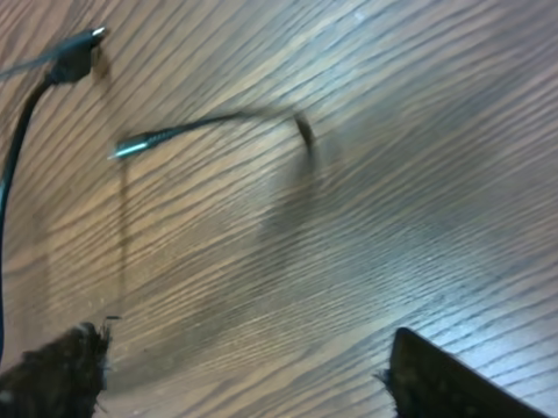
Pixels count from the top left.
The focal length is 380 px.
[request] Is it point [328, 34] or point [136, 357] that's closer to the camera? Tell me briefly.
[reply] Point [328, 34], by the look of it.
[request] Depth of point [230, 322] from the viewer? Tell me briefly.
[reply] Estimated at 25.8 centimetres.
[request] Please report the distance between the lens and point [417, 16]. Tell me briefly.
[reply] Close to 18.8 centimetres.
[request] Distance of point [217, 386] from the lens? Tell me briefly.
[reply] Maybe 27.4 centimetres.
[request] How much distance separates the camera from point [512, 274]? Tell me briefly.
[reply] Roughly 20.9 centimetres from the viewpoint.
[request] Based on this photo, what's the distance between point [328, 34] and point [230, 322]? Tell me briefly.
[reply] Around 18.9 centimetres.
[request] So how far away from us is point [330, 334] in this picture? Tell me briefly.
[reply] Estimated at 24.3 centimetres.
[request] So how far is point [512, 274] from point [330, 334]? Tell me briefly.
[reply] Close to 10.7 centimetres.
